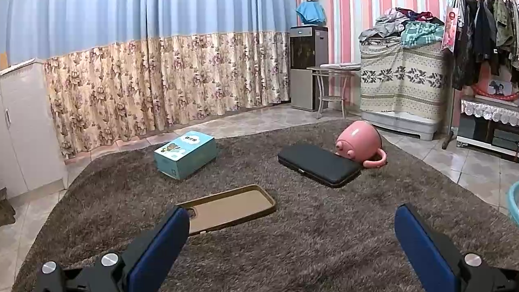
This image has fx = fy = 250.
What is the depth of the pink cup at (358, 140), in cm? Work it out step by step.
Real size ≈ 9.7 cm
Edges: (341, 133), (386, 154)
Size in pixels = √((386 − 341)² + (154 − 133)²) = 50 px
Distance = focal length × real size ÷ size in pixels = 250 × 9.7 ÷ 50 = 48.5 cm
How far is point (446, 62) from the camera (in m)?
1.684
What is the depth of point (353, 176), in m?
0.421
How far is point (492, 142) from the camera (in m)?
1.547
